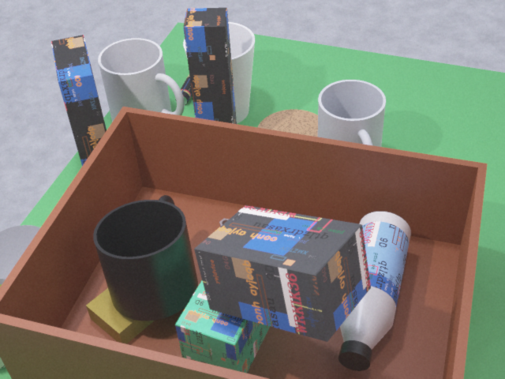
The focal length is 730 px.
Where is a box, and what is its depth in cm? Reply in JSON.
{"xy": [286, 270], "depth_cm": 57.3}
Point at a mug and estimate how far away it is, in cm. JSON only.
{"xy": [151, 274], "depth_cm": 68.0}
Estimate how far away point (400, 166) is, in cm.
75.6
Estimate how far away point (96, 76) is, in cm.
266.4
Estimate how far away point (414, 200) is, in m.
0.784
